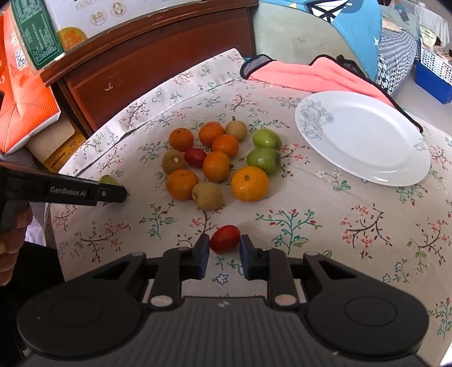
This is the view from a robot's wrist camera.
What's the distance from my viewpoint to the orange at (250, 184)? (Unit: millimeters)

Looks like 183 mm.

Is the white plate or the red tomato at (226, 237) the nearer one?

Should be the red tomato.

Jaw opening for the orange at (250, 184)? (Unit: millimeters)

My estimate is 35 mm.

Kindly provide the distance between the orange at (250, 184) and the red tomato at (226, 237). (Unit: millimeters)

Somewhere around 58 mm.

